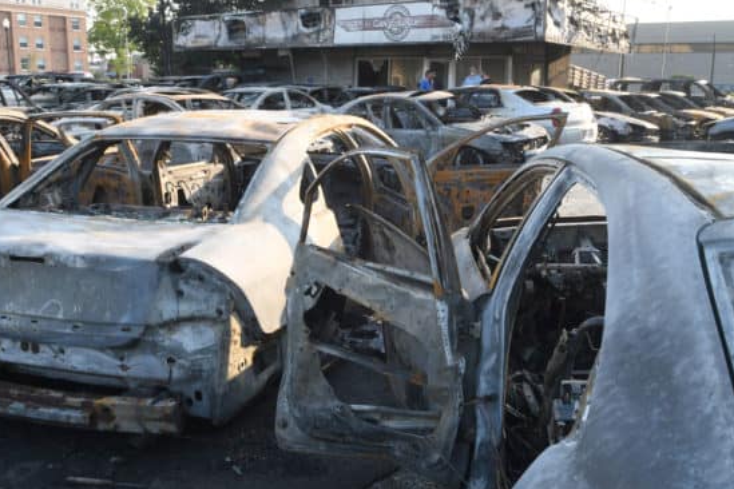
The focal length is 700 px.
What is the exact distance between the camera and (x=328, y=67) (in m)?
30.4

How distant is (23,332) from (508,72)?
79.3 feet

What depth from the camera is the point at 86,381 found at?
330 centimetres

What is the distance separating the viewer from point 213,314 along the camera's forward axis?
318 cm

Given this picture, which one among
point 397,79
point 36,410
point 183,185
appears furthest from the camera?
point 397,79

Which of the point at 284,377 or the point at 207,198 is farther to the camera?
the point at 207,198

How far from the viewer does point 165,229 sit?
3.83 meters

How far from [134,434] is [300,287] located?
1.43 m

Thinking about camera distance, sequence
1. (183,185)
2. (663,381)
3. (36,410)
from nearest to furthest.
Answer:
(663,381)
(36,410)
(183,185)

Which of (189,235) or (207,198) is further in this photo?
(207,198)

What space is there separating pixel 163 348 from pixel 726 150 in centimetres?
506

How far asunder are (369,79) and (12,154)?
77.4ft

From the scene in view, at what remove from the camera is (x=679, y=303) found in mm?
1514

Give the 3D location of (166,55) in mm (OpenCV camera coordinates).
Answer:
(-10627, -10026, 36816)

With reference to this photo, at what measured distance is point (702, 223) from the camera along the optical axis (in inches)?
64.5

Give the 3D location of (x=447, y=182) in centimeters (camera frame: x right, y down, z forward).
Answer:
(80, -62, 691)

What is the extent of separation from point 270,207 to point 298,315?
4.33 ft

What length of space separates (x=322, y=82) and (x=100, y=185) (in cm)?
2541

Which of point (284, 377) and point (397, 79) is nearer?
point (284, 377)

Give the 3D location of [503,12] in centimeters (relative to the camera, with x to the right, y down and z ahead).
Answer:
(436, -743, 2221)

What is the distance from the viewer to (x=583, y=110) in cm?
1385

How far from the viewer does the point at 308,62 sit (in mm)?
31098

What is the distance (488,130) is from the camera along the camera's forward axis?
17.5 feet
